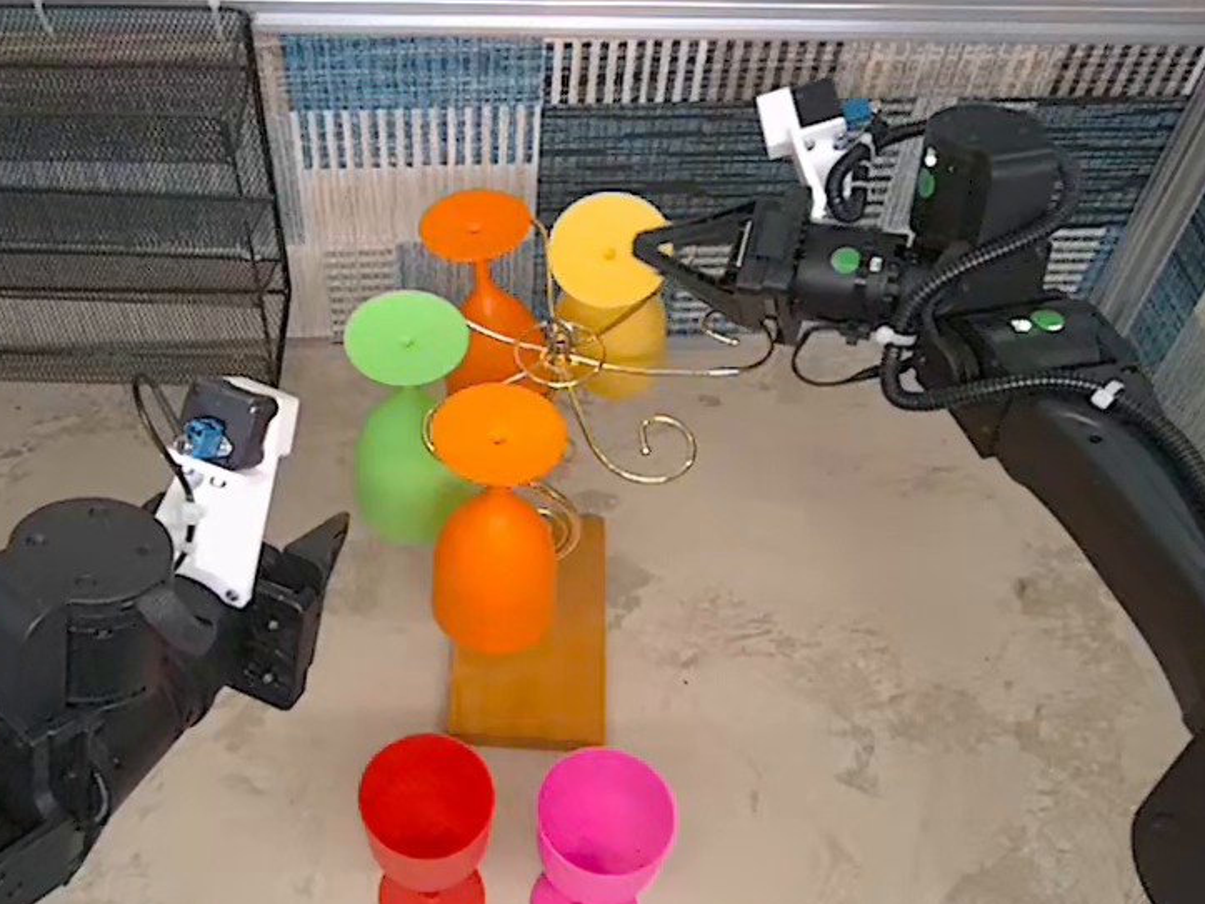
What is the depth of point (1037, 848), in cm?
91.4
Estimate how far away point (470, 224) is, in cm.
84.5
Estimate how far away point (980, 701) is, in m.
0.992
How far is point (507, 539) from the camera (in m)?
0.759
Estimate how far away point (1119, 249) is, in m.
1.197
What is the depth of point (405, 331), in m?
0.767
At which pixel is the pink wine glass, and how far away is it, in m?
(609, 819), 0.813 m
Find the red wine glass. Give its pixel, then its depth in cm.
(422, 794), 77.7 cm
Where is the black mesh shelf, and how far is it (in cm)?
(27, 167), 110.8 cm
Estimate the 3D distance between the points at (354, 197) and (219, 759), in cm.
51.0
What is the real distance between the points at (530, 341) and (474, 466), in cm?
12.4
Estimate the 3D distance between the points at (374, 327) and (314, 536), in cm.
22.2
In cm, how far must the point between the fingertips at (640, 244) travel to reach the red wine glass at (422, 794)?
36.3
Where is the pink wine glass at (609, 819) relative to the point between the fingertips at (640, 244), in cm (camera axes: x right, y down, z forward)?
-1.4, 36.2, 3.9
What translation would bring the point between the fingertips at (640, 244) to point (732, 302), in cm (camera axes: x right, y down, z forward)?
4.6, 4.2, -4.6
